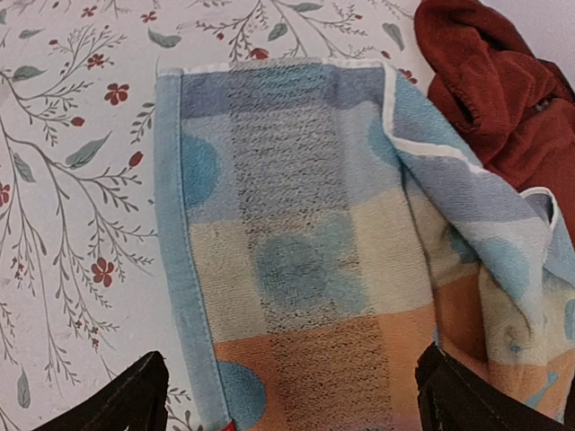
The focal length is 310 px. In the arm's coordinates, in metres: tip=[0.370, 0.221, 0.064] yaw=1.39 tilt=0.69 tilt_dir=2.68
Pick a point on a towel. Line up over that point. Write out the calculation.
Towel: at (338, 233)
Spot straight below the gripper: (269, 341)
Gap right in the image ≈ 0.040 m
Gap up in the image ≈ 0.056 m
Image right, in the arm's axes = (cos(yaw), sin(yaw)) = (cos(1.39), sin(1.39)) = (0.180, 0.984)
Image up, in the arm's axes = (-sin(yaw), cos(yaw)) = (-0.984, 0.180)
Move = gap right × image right + gap up × image up = 0.040 × (0.180, 0.984) + 0.056 × (-0.984, 0.180) = (-0.048, 0.049) m
New position = tip + move = (0.370, 0.221) + (-0.048, 0.049) = (0.322, 0.270) m
Distance to move = √((-0.048)² + 0.049²) = 0.069 m
Already lined up (within 0.02 m)? 0.069 ≥ 0.02, so no
